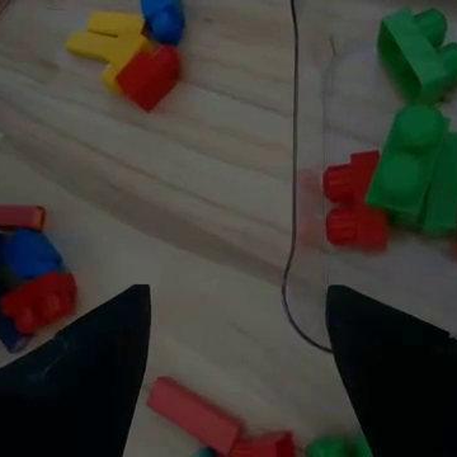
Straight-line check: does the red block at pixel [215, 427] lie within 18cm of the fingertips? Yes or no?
no
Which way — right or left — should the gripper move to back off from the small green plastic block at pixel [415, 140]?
left
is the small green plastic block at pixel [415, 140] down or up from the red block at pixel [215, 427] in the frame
up
